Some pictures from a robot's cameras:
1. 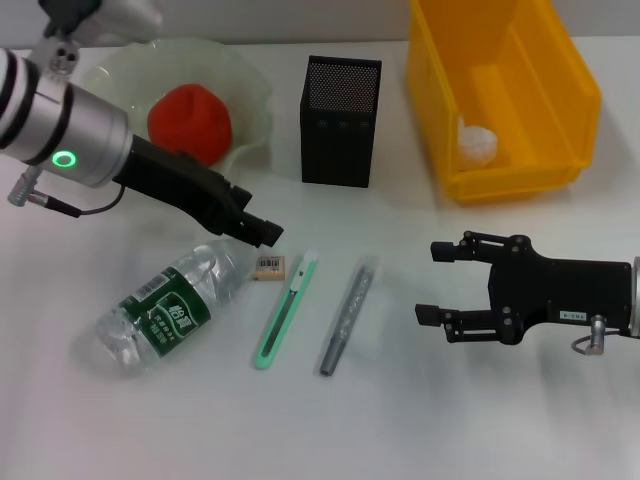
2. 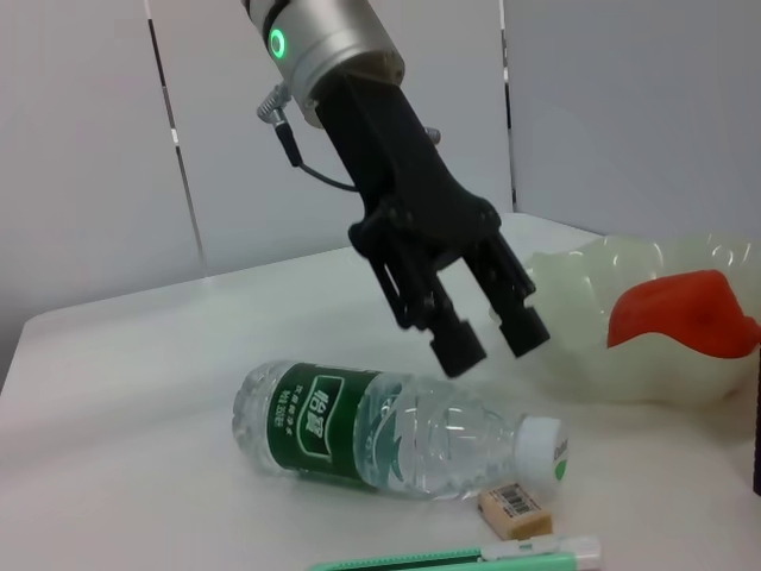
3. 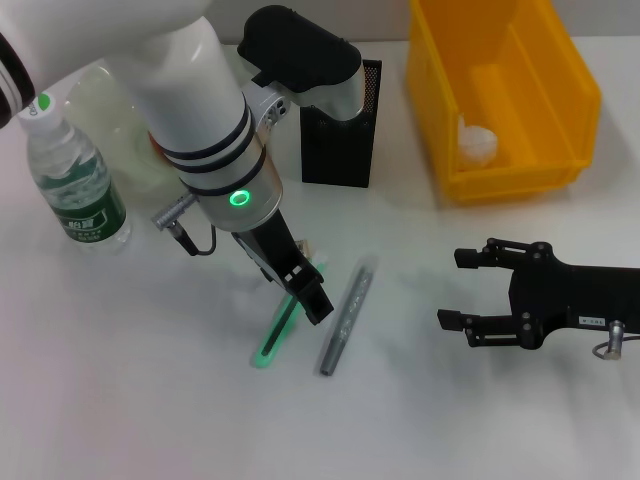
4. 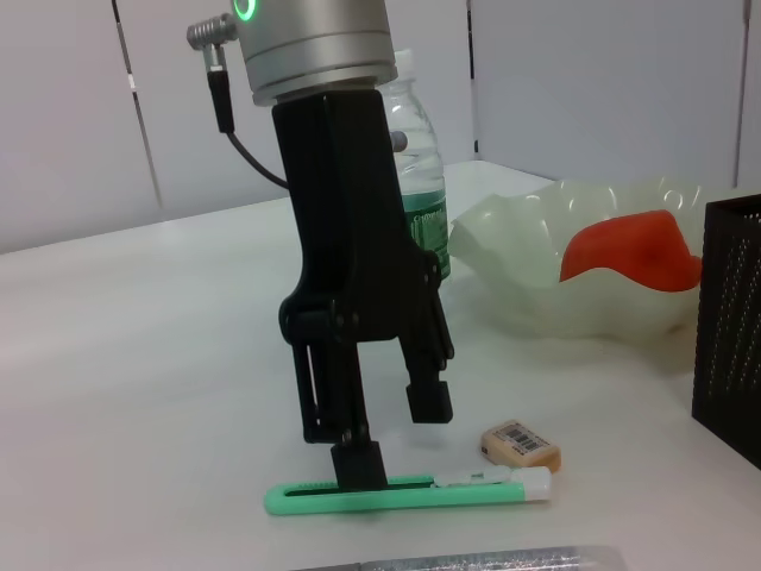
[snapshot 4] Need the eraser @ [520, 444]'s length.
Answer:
37mm or so.
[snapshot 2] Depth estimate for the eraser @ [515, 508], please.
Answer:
Its depth is about 334mm.
